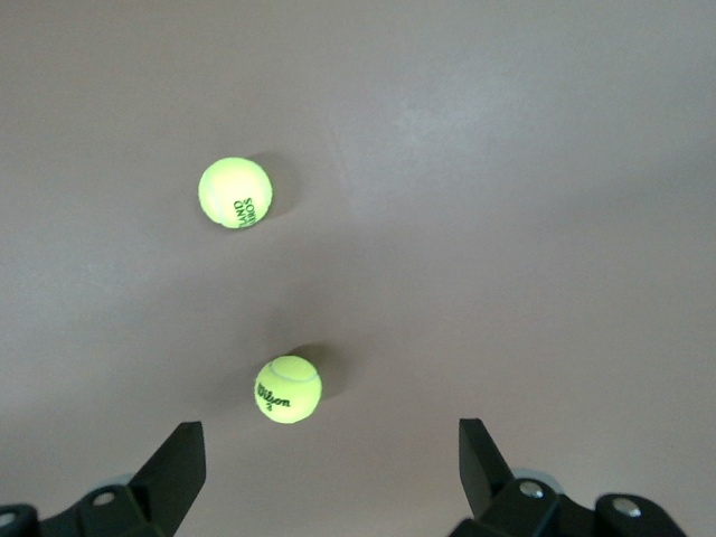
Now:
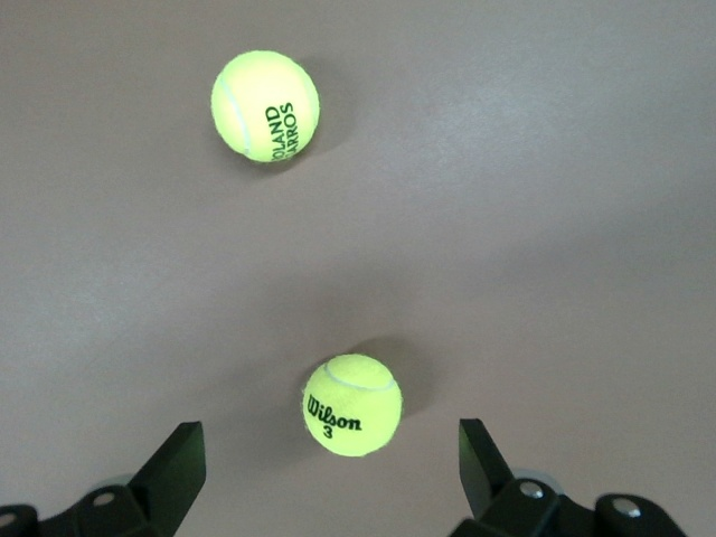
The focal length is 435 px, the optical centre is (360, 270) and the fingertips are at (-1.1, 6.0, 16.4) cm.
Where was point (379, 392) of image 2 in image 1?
[304, 382]
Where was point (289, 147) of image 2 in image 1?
[249, 221]
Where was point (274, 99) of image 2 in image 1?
[240, 195]
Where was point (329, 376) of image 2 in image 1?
[272, 371]
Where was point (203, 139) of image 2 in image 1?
[191, 204]
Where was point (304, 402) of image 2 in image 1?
[255, 386]
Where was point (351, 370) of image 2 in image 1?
[287, 367]
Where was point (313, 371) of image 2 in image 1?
[263, 366]
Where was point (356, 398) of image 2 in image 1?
[288, 386]
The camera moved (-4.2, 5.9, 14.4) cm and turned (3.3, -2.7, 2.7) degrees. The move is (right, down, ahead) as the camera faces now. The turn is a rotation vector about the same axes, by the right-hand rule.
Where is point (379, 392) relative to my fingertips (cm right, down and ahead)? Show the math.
Same point in image 1: (304, 382)
Lens distortion: small
With the camera's turn undone = (304, 382) rotated by (-3.3, 2.7, -2.7) degrees = (330, 411)
Parallax in x = 330 - 379 = -49 px
Pixels from centre = 330 - 360 = -30 px
Depth = (focal length * move right - pixels from centre * move ahead) / parallax = (435 * (-4.2) - (-30) * 14.4) / (-49) = (-1827 - (-432)) / (-49) = -1395 / (-49) = 28.5 cm
Right of the camera = (x - centre x) * depth / focal length = (379 - 360) * 28.5 / 435 = 1.2 cm
Down from the camera = (y - centre y) * depth / focal length = (392 - 270) * 28.5 / 435 = 8.0 cm
Offset = (right, down, depth) - fingertips = (1.2, 8.0, 28.5) - (-1.1, 6.0, 16.4) = (2.3, 2.0, 12.1) cm
Between the fingers? no
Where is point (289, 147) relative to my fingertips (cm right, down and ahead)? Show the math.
Same point in image 1: (249, 221)
Lens distortion: small
With the camera's turn undone = (249, 221) rotated by (-3.3, 2.7, -2.7) degrees = (269, 251)
Parallax in y = 251 - 147 = 104 px
Pixels from centre = 251 - 270 = -19 px
Depth = (focal length * move down - pixels from centre * move ahead) / parallax = (435 * 5.9 - (-19) * 14.4) / 104 = (2566.5 - (-273.6)) / 104 = 2840.1 / 104 = 27.3 cm
Right of the camera = (x - centre x) * depth / focal length = (289 - 360) * 27.3 / 435 = -4.5 cm
Down from the camera = (y - centre y) * depth / focal length = (147 - 270) * 27.3 / 435 = -7.7 cm
Offset = (right, down, depth) - fingertips = (-4.5, -7.7, 27.3) - (-1.1, 6.0, 16.4) = (-3.4, -13.7, 10.9) cm
Between the fingers? no
